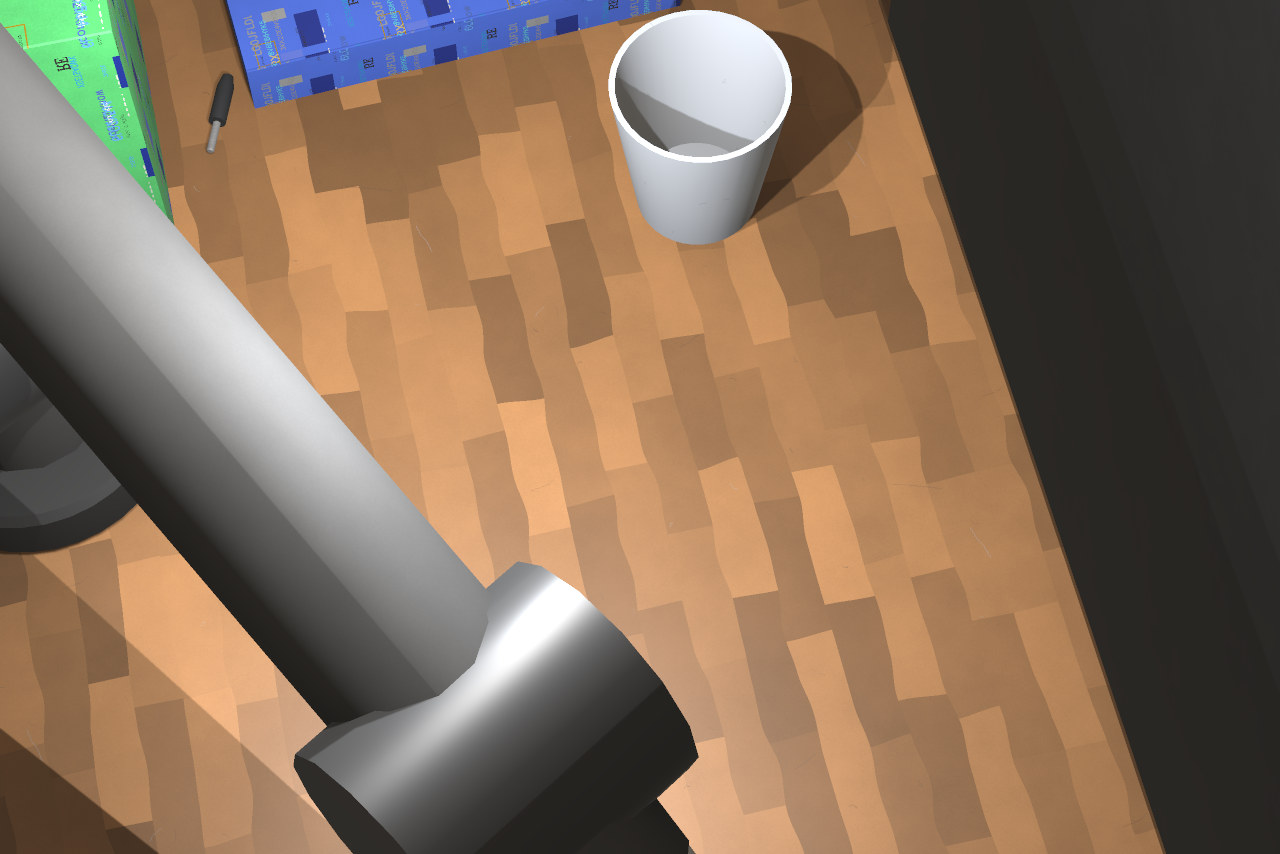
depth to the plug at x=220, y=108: 138 centimeters.
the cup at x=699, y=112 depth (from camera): 136 centimeters.
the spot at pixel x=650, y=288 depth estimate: 134 centimeters.
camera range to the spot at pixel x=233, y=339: 97 centimeters.
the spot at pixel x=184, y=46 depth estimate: 141 centimeters.
